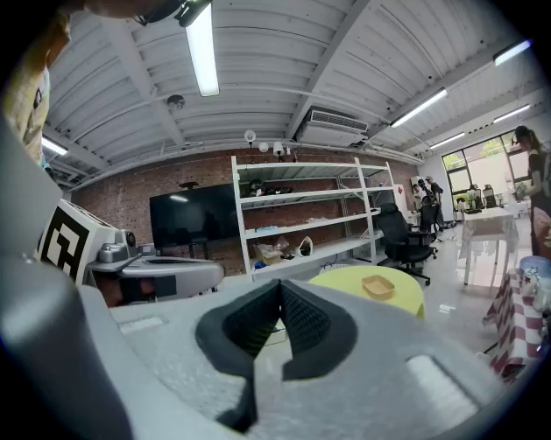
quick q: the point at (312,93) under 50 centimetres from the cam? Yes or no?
no

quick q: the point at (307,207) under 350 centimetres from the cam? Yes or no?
yes

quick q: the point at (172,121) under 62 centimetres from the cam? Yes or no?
no

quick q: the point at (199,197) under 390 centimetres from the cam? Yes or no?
yes

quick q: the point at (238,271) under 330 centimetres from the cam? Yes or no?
yes

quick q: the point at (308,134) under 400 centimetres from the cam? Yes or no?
yes

